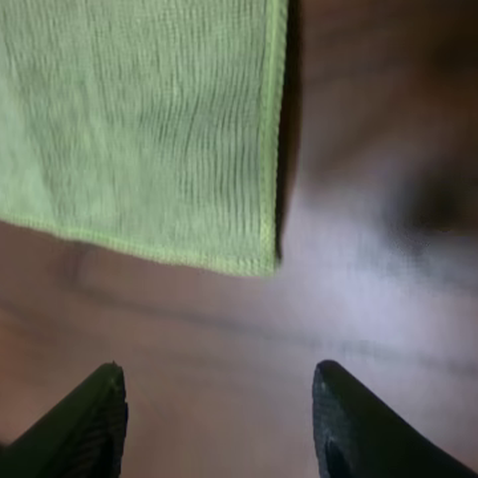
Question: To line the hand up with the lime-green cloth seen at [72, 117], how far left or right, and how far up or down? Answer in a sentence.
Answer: In its own frame, the gripper should go toward the lime-green cloth seen at [72, 117] by 4.9 cm left and 4.7 cm up.

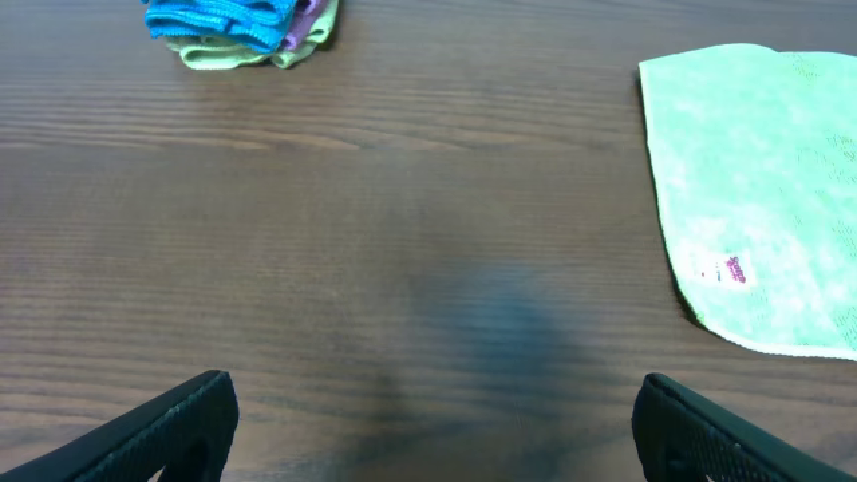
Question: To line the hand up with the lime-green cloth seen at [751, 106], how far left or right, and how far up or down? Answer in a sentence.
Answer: In its own frame, the gripper should go toward the lime-green cloth seen at [751, 106] by 25.4 cm right and 1.8 cm up.

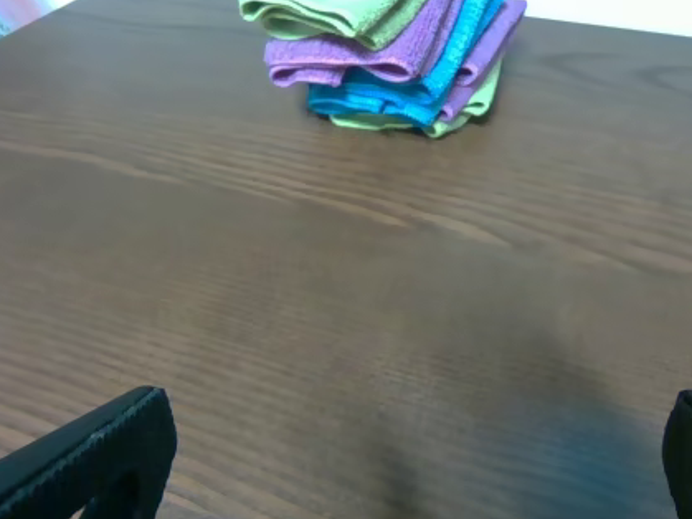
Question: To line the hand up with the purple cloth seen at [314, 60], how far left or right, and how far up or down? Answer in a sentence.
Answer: In its own frame, the gripper should go toward the purple cloth seen at [314, 60] by 6.5 cm left and 1.6 cm up.

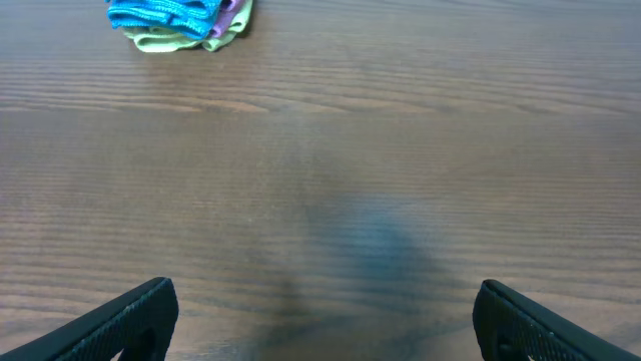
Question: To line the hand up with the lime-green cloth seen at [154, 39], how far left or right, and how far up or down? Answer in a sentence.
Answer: In its own frame, the gripper should go toward the lime-green cloth by 17.9 cm left and 5.6 cm up.

